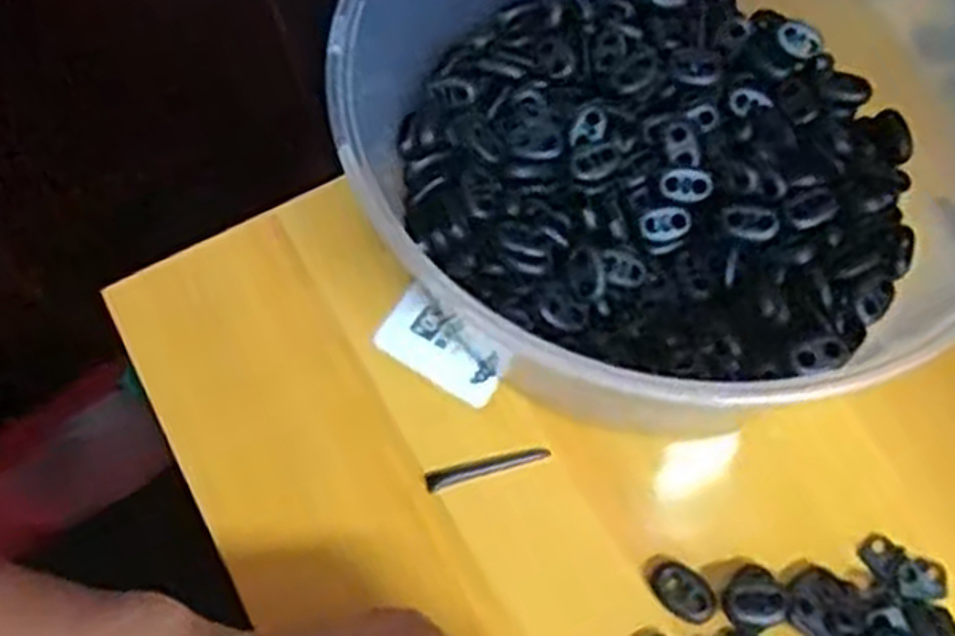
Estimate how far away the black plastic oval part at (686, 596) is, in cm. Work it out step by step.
Opposite edges: (652, 565), (713, 616)
Real span ≈ 2.6 cm
Span in pixels = √((713 - 652)² + (616 - 565)²) = 80 px
Focal length ≈ 1100 px
Depth = focal length · real span / span in pixels = 1100 · 2.6 / 80 = 35.8 cm
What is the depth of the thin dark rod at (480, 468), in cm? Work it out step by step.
Opposite edges: (425, 484), (549, 449)
Real span ≈ 4.5 cm
Span in pixels = √((549 - 425)² + (484 - 449)²) = 129 px
Depth = focal length · real span / span in pixels = 1100 · 4.5 / 129 = 38.4 cm
